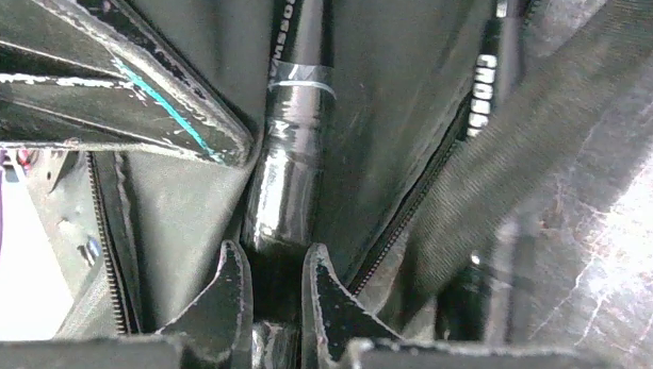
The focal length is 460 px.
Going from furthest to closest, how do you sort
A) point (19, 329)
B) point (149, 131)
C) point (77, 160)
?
point (19, 329)
point (77, 160)
point (149, 131)

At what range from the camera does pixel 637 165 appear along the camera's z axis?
0.436ft

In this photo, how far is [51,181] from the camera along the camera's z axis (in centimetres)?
33.0

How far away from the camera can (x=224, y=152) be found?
0.125 m

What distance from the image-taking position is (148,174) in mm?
141

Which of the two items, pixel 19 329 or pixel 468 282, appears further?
pixel 19 329

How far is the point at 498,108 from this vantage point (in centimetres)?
14.6

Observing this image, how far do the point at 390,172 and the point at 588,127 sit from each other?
0.058m

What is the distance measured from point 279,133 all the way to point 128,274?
67 mm

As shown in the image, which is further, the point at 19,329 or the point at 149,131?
the point at 19,329

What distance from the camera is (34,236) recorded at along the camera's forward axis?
35.5 centimetres

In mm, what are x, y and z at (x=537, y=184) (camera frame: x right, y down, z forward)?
(63, 0, 144)

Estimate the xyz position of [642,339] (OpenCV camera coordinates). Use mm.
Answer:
(86, 43, 131)

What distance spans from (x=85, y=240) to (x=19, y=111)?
0.696 ft

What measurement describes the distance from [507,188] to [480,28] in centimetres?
5.2

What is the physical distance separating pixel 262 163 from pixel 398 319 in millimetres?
74

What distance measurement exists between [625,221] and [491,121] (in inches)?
1.80

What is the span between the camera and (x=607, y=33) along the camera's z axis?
136 millimetres

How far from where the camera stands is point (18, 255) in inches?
14.79

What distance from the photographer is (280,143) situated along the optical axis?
128mm

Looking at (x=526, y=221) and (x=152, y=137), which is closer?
(x=152, y=137)

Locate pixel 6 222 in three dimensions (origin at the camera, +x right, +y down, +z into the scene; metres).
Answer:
(-0.290, 0.034, 0.391)

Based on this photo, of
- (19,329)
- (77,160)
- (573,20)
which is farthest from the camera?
(19,329)
